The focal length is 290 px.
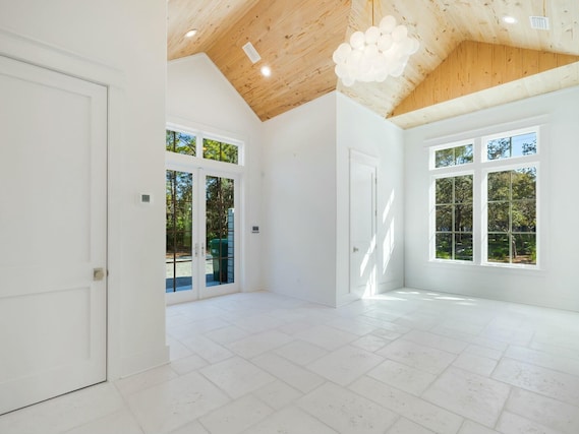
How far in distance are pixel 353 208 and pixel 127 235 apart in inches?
137

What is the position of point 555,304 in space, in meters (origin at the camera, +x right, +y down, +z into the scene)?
(3.91, 1.30, 4.50)

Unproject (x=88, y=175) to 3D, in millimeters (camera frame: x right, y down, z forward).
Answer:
(-1567, -323, 2192)

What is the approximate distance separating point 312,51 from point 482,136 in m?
3.33

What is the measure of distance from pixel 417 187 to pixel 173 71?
4.90 metres

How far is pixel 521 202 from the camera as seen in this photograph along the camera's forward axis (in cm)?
488

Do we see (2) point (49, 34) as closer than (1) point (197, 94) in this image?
Yes

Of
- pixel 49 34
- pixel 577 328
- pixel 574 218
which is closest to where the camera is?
pixel 49 34

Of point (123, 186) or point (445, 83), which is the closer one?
point (123, 186)

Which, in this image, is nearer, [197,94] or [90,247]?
[90,247]

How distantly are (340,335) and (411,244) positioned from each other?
3.36 m

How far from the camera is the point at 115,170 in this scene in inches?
90.9

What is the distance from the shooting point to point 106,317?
2257 millimetres

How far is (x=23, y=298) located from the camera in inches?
75.9

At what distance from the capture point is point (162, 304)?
2555 mm

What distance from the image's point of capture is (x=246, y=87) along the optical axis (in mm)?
5173

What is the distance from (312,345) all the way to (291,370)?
1.93ft

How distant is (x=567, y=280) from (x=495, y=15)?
149 inches

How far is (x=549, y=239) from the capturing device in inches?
179

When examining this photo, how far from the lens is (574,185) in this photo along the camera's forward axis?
4.37 m

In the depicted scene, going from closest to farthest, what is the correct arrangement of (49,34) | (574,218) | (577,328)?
1. (49,34)
2. (577,328)
3. (574,218)

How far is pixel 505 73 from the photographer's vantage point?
4.26 m

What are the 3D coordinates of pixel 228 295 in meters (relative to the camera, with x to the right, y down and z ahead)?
(-1.10, 1.39, 5.13)
